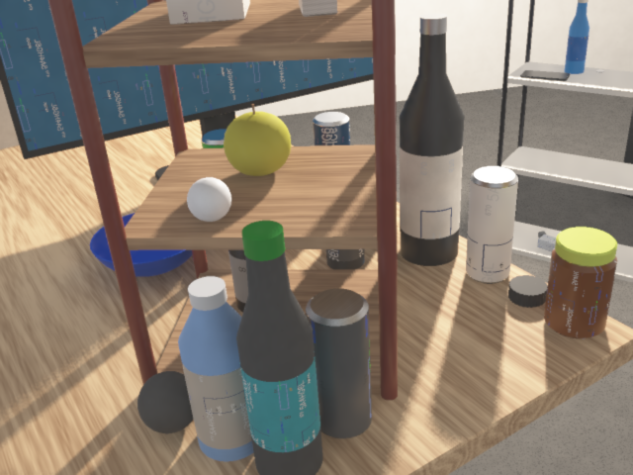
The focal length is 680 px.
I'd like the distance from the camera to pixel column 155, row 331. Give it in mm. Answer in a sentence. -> That's 779 millimeters.
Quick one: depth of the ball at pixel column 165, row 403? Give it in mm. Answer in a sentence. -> Its depth is about 605 millimeters.
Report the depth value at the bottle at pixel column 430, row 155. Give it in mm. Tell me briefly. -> 788 millimeters or so.
